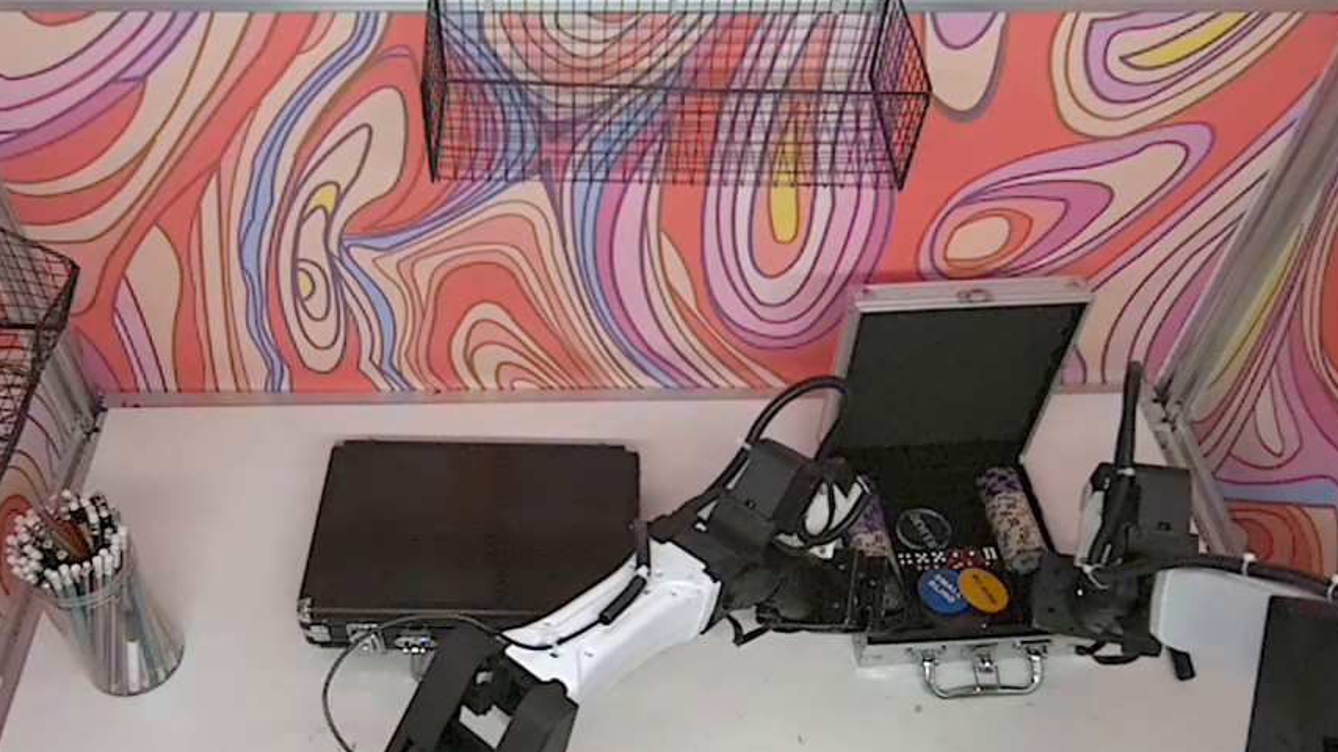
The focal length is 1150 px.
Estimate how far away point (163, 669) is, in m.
0.998
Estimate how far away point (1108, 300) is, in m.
1.161
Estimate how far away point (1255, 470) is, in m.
1.146
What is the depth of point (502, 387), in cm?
125.9
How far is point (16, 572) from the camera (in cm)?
86.3
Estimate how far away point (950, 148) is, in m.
1.035
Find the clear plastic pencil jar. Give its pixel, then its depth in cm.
(68, 542), 91.1 cm
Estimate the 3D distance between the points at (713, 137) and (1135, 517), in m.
0.490
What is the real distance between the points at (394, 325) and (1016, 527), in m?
0.644
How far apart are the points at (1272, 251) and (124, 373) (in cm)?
115.9
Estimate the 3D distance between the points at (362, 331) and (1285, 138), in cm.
89.0
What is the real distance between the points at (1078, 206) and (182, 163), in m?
0.841
